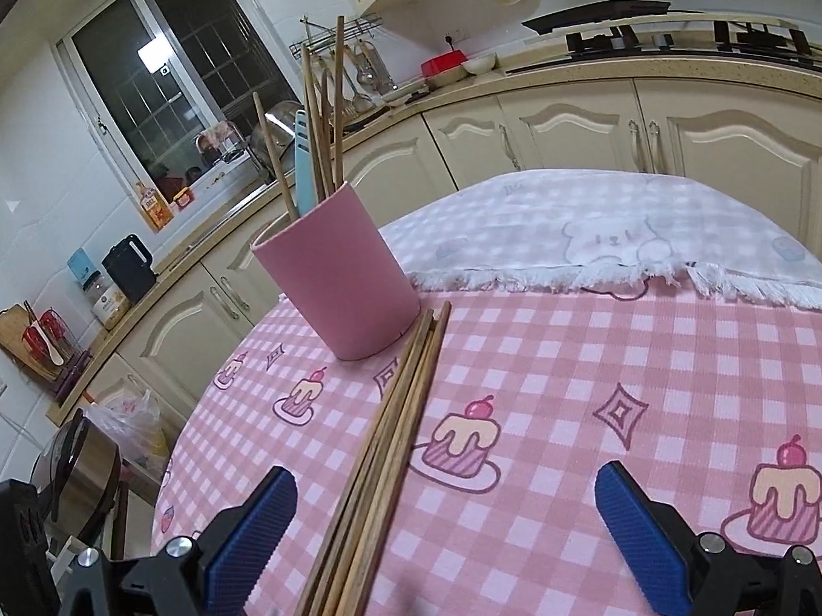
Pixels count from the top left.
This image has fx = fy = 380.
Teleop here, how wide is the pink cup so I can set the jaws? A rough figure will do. 8 cm
